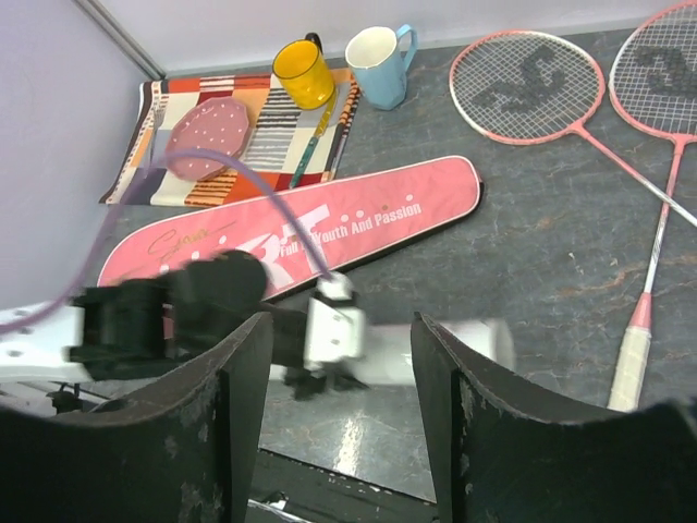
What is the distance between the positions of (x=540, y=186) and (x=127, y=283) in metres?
0.524

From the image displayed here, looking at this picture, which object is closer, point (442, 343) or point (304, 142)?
point (442, 343)

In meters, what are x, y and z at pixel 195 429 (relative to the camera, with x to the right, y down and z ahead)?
(-0.026, 0.029, 0.073)

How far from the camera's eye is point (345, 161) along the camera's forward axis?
28.35 inches

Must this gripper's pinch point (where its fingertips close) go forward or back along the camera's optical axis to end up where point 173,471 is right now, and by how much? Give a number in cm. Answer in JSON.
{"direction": "back", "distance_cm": 8.5}

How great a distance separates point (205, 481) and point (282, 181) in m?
0.700

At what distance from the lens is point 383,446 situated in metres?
0.531

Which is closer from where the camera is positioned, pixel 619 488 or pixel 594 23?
pixel 619 488

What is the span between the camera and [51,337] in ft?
1.091

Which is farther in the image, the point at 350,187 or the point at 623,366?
the point at 350,187

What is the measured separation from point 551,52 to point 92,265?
91.0cm

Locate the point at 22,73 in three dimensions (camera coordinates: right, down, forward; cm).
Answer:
(-60.4, -35.2, 78.5)

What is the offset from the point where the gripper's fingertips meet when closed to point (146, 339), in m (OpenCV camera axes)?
(-0.163, 0.042, 0.199)

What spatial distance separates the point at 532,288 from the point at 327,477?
13.99 inches

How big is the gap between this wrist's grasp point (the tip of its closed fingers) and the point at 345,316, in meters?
0.203

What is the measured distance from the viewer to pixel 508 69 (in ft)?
2.205

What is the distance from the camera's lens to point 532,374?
19.85 inches

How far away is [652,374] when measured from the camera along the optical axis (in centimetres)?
46.3

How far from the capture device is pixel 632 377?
17.74 inches

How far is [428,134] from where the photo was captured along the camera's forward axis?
0.683 m

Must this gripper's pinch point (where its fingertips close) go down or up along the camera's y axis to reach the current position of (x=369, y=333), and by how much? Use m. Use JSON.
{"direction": "down", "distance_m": 0.054}

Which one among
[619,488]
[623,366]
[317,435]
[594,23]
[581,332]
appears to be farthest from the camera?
[594,23]

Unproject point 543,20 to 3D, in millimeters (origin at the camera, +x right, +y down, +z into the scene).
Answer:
(322, -395, 686)

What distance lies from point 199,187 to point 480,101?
524 mm

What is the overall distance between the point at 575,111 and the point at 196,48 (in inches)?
30.86

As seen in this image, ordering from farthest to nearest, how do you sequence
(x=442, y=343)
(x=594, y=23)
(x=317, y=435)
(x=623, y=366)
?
(x=594, y=23) > (x=317, y=435) > (x=623, y=366) > (x=442, y=343)

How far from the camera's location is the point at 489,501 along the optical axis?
71mm
